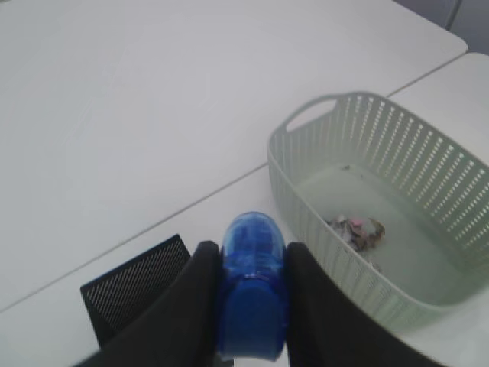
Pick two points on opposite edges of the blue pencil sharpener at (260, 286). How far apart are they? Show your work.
Real size ≈ 1.6 cm
Opposite edges: (221, 286), (285, 286)
Size in pixels = 285 − 221 = 64 px
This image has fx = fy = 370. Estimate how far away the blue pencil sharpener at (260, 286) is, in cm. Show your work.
Depth = focal length × real size / size in pixels = 370 × 1.6 / 64 = 9.2 cm
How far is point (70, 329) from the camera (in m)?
0.332
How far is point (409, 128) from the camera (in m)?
0.381
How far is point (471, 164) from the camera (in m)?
0.337
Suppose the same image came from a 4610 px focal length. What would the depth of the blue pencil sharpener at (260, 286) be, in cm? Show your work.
Depth = focal length × real size / size in pixels = 4610 × 1.6 / 64 = 115.2 cm
